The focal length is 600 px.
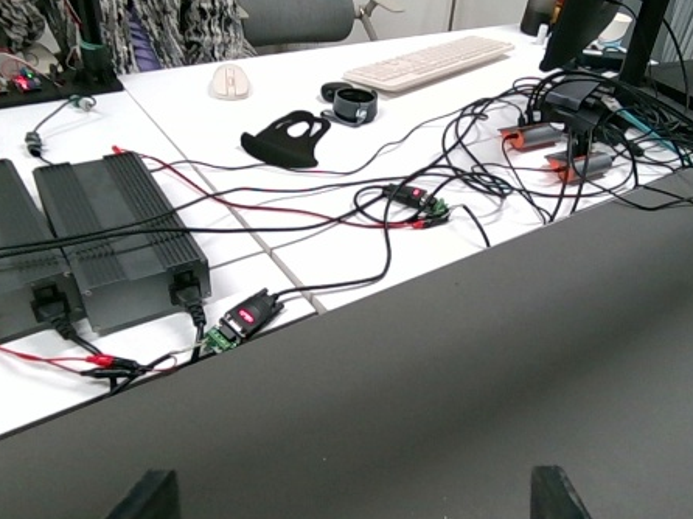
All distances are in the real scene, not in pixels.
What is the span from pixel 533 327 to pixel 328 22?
1.687 meters

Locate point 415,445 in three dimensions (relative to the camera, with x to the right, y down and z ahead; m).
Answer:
(0.060, 0.161, 0.515)

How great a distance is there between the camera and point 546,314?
66.0 centimetres

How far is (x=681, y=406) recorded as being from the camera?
563 mm

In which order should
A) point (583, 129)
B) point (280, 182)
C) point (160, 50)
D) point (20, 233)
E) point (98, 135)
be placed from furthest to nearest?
point (160, 50), point (583, 129), point (98, 135), point (280, 182), point (20, 233)

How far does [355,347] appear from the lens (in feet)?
1.984

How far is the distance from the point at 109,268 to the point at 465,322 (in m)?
0.362

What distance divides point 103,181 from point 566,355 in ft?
1.802

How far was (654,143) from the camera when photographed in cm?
100.9

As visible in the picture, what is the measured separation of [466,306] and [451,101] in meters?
0.578

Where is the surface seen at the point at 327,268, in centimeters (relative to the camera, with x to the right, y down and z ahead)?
(-2.1, 1.0, 70.6)

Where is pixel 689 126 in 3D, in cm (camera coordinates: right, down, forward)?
(59.6, -23.2, 100.6)

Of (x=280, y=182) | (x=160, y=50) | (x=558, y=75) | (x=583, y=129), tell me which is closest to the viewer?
(x=280, y=182)

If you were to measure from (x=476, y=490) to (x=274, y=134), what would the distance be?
640mm

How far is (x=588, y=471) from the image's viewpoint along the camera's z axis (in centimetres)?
50.1

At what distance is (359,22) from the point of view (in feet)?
7.218

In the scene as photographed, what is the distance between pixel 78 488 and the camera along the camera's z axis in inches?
18.50

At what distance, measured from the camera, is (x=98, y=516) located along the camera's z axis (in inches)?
17.85

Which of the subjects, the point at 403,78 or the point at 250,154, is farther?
the point at 403,78

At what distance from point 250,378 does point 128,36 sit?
1.180 metres

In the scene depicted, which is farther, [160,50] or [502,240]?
[160,50]

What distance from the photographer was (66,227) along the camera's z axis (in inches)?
25.10

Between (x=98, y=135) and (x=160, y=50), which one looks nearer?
(x=98, y=135)
